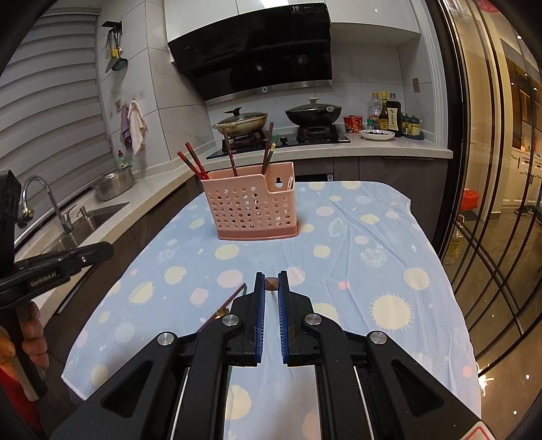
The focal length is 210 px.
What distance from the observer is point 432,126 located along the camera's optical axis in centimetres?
81.4

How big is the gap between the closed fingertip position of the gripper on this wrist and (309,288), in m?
0.208

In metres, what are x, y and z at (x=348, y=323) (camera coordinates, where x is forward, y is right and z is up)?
(0.254, 0.104, -0.131)

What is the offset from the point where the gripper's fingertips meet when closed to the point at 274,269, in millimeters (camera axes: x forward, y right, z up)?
(240, 2, -39)

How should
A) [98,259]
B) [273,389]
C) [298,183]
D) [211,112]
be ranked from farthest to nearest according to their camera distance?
[211,112]
[298,183]
[273,389]
[98,259]

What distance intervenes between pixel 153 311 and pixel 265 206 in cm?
29.7

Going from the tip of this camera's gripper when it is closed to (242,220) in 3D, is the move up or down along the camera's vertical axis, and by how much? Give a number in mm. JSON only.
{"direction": "up", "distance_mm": 52}

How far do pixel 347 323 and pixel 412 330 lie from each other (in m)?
0.097

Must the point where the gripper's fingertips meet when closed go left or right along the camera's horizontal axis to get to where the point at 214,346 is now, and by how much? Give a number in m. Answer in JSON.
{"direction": "left", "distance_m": 0.022}

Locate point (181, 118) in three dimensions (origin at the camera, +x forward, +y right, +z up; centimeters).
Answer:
(106.3, -55.2, 65.8)

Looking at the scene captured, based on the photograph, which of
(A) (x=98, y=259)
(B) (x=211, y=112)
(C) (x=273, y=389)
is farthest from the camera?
(B) (x=211, y=112)

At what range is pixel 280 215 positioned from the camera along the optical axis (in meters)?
0.426

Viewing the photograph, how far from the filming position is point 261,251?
42.0 centimetres

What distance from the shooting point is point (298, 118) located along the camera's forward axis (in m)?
1.026

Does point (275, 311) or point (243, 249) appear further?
point (243, 249)

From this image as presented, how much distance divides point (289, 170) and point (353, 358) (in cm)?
39.8

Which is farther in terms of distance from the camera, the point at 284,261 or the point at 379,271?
the point at 284,261

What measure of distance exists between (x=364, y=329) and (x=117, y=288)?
49.5 cm

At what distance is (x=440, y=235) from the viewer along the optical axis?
96.2 centimetres

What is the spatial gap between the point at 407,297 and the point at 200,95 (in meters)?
1.615

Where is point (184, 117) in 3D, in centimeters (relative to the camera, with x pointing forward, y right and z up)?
(109.0, -54.6, 68.4)

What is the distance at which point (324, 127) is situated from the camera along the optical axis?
1063mm

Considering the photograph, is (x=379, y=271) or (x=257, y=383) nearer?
(x=257, y=383)

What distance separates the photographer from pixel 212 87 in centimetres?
116.0

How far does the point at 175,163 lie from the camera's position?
1.037 m

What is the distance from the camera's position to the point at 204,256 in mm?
431

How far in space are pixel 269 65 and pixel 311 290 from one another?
1.310 m
